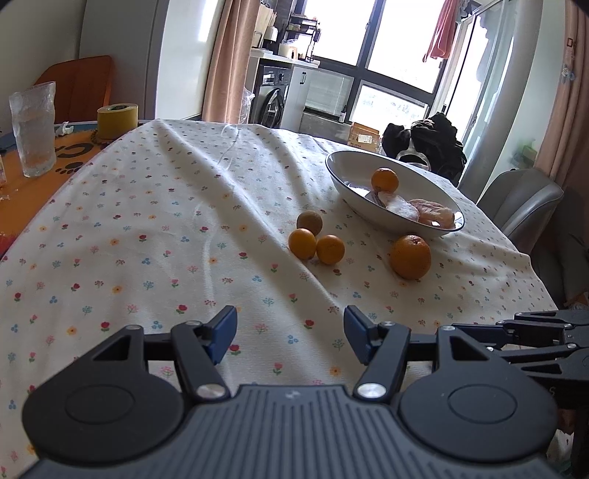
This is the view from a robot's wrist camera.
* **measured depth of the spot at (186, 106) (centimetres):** 97.2
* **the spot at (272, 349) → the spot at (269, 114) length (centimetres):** 192.7
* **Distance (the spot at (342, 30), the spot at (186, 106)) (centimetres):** 223.6
